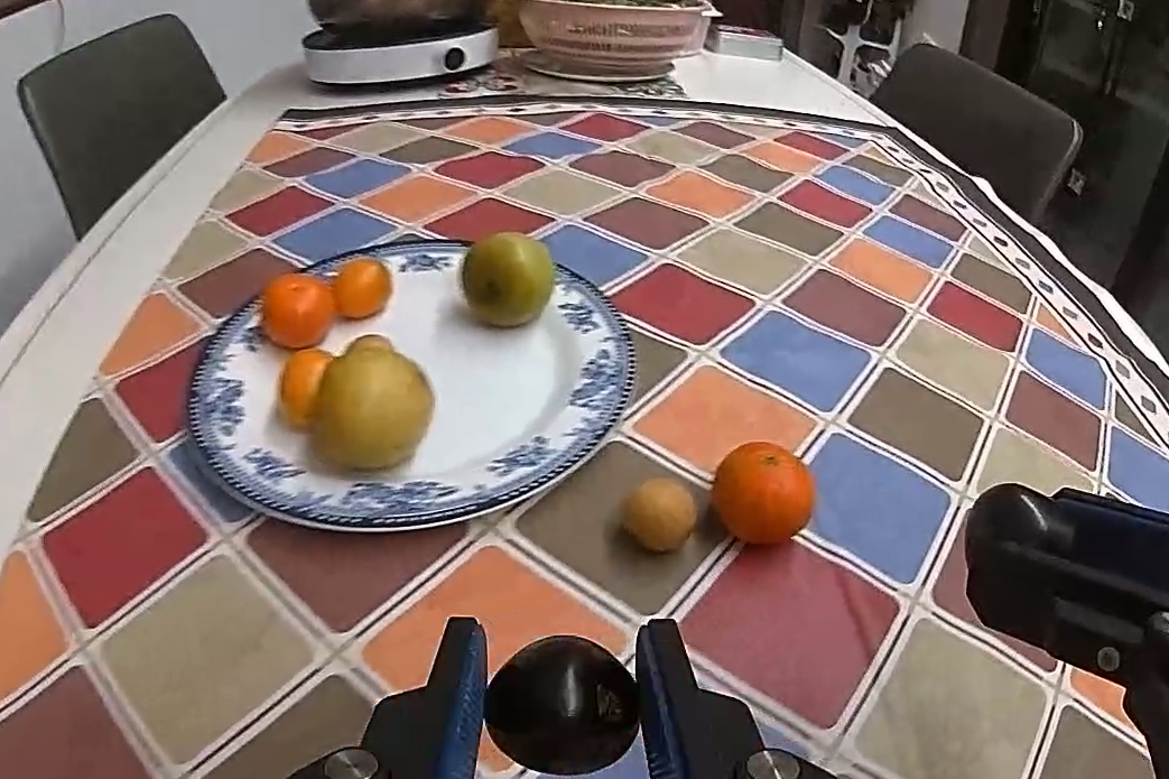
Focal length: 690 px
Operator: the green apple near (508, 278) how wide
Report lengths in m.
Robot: About 0.05 m.
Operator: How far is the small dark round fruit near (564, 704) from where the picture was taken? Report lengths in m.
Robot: Maybe 0.11 m.
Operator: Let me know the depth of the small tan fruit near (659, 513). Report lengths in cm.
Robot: Its depth is about 25 cm.
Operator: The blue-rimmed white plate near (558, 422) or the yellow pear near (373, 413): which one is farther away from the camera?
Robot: The blue-rimmed white plate sits farther back.
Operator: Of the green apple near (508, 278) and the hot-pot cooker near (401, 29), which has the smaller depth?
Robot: Should be the green apple.
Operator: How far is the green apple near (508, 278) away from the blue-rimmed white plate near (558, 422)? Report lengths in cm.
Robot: 8 cm or so.
